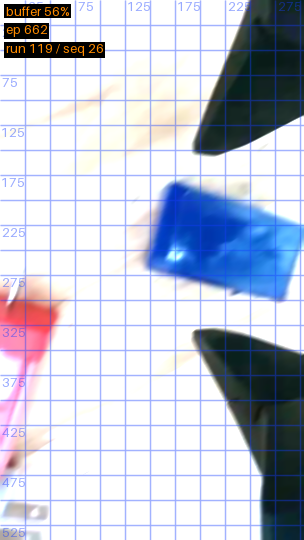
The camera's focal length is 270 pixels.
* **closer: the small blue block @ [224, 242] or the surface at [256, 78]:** surface at [256, 78]
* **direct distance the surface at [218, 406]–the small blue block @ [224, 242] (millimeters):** 86
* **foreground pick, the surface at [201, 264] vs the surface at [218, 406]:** surface at [201, 264]
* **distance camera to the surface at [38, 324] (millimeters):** 100
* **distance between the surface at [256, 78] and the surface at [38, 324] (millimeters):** 102
